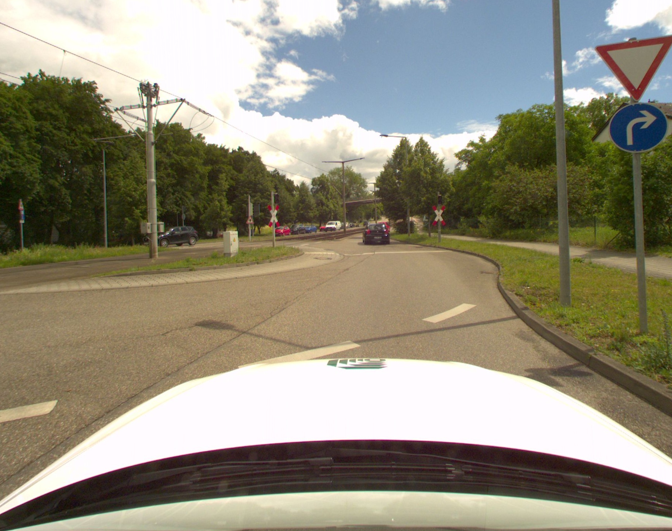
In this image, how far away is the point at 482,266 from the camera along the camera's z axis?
12.0m

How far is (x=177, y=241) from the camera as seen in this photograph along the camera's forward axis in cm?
2968

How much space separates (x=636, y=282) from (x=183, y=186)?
48.0 m

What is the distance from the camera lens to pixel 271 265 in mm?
12779

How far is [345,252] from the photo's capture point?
1915cm

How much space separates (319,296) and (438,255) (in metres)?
10.0

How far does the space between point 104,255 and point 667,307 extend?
70.1 ft

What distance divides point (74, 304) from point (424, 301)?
22.4ft

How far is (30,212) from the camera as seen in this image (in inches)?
1336

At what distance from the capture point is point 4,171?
2598cm

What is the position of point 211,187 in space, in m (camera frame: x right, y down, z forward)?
(-17.48, -10.92, 50.36)

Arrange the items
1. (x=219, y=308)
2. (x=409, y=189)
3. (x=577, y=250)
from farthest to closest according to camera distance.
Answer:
(x=409, y=189), (x=577, y=250), (x=219, y=308)

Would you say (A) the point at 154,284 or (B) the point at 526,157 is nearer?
(A) the point at 154,284

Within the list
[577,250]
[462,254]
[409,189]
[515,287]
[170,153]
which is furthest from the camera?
[170,153]

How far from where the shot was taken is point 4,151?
2472 cm

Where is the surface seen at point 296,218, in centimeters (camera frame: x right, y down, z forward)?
(-749, -920, 6960)

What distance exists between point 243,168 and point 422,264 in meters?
48.3

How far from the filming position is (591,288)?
22.5 ft

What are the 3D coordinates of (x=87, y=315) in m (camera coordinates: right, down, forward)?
(-4.21, 0.80, 6.43)

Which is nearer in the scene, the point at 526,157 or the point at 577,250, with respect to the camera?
the point at 577,250

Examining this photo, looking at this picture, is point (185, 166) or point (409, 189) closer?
point (409, 189)

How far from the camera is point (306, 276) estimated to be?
1039 centimetres

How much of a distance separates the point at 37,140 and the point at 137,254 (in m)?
21.1
